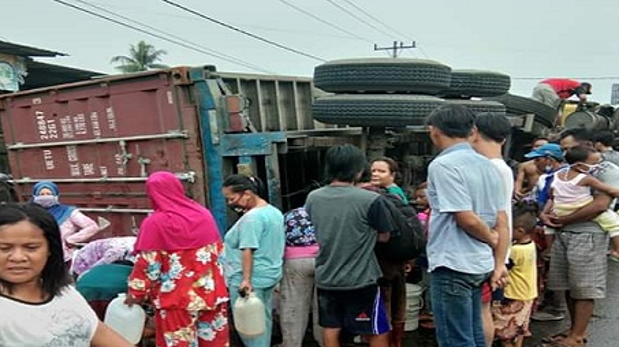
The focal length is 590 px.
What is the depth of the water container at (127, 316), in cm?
373.6
